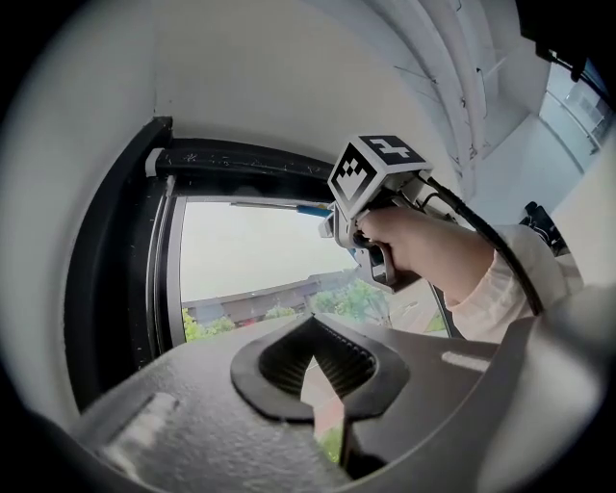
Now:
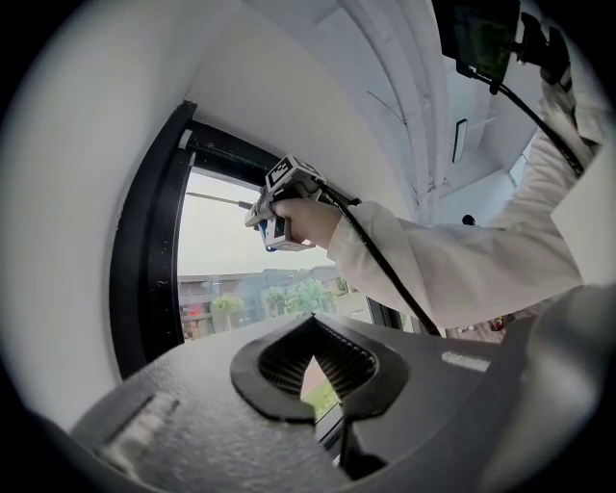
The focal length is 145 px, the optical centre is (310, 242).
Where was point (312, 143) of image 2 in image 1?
[339, 124]
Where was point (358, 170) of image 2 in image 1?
hidden
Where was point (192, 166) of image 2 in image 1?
[171, 194]
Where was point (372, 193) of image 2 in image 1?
hidden
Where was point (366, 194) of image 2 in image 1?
hidden
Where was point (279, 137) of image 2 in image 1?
[293, 125]
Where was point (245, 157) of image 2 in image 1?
[250, 160]
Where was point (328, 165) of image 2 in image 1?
hidden
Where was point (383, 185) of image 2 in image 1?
[431, 160]
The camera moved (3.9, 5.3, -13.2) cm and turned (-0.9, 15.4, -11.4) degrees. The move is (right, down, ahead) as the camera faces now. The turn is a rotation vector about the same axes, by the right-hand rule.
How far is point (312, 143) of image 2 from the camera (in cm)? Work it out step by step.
In image 1: (339, 124)
Lens distortion: too large to triangulate
Depth by eye ~ 43.6 cm
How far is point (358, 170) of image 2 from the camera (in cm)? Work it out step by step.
In image 1: hidden, so can't triangulate
Depth by eye ~ 60.8 cm
